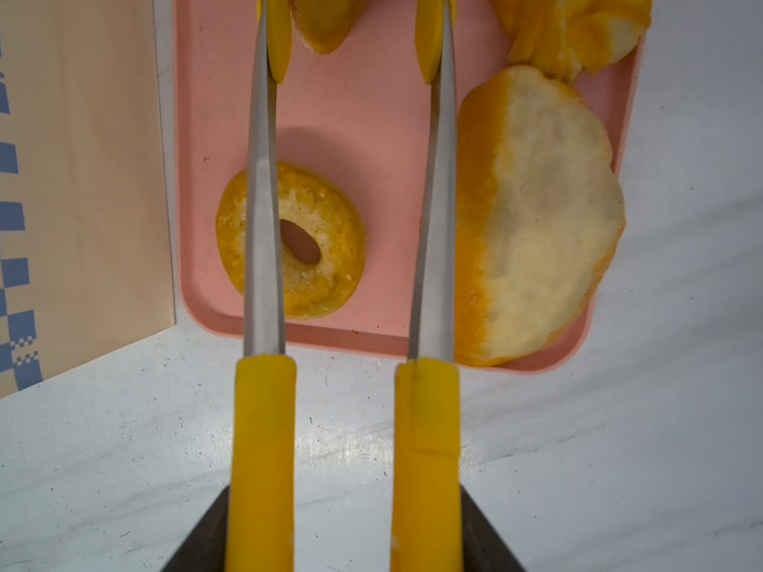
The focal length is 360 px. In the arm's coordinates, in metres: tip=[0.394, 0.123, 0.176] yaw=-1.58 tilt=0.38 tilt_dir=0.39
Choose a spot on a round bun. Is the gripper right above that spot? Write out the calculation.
Round bun: at (320, 286)
Spot straight below the gripper: (380, 350)
Error right in the image ≈ -0.034 m
Error up in the image ≈ 0.042 m
Image right, in the arm's axes = (cos(yaw), sin(yaw)) = (cos(-1.58), sin(-1.58)) = (-0.009, -1.000)
Image up, in the arm's axes = (-sin(yaw), cos(yaw)) = (1.000, -0.009)
Move = error right × image right + error up × image up = -0.034 × (-0.009, -1.000) + 0.042 × (1.000, -0.009) = (0.042, 0.034) m
New position = tip + move = (0.394, 0.123) + (0.042, 0.034) = (0.436, 0.157) m
Length of the move = √(0.042² + 0.034²) = 0.054 m
Lined up (within 0.02 m)? 0.054 ≥ 0.02, so no
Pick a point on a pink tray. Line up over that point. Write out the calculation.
Pink tray: at (352, 96)
Spot straight below the gripper: (380, 350)
Error right in the image ≈ -0.019 m
Error up in the image ≈ 0.152 m
Image right, in the arm's axes = (cos(yaw), sin(yaw)) = (cos(-1.58), sin(-1.58)) = (-0.009, -1.000)
Image up, in the arm's axes = (-sin(yaw), cos(yaw)) = (1.000, -0.009)
Move = error right × image right + error up × image up = -0.019 × (-0.009, -1.000) + 0.152 × (1.000, -0.009) = (0.152, 0.018) m
New position = tip + move = (0.394, 0.123) + (0.152, 0.018) = (0.546, 0.141) m
Length of the move = √(0.152² + 0.018²) = 0.153 m
Lined up before moving (within 0.02 m)? 0.153 ≥ 0.02, so no
